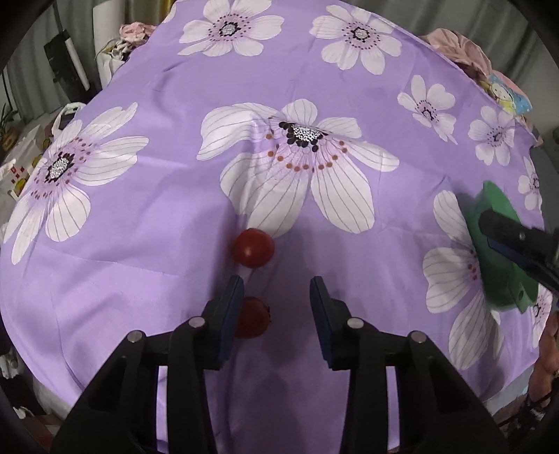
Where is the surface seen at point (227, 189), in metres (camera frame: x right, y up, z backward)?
(-0.037, 0.028, -0.148)

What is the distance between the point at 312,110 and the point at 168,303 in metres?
0.298

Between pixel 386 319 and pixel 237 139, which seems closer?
pixel 386 319

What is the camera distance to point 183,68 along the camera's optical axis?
28.8cm

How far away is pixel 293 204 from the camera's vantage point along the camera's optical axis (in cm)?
19.2

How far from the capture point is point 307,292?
15.5 cm

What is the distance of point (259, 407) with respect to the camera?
10.5cm

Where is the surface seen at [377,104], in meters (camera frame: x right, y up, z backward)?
(0.203, 0.258, -0.360)

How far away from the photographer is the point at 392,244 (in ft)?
0.637

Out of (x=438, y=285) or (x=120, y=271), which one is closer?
(x=120, y=271)

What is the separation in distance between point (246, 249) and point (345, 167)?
14.1 cm

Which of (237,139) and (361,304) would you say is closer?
(361,304)

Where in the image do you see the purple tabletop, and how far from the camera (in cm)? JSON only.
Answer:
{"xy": [157, 244], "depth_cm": 14.2}

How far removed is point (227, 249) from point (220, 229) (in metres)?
0.014

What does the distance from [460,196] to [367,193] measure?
0.233 m

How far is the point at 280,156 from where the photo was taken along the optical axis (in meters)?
0.204

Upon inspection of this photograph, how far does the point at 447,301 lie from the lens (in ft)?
0.547

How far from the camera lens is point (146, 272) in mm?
129
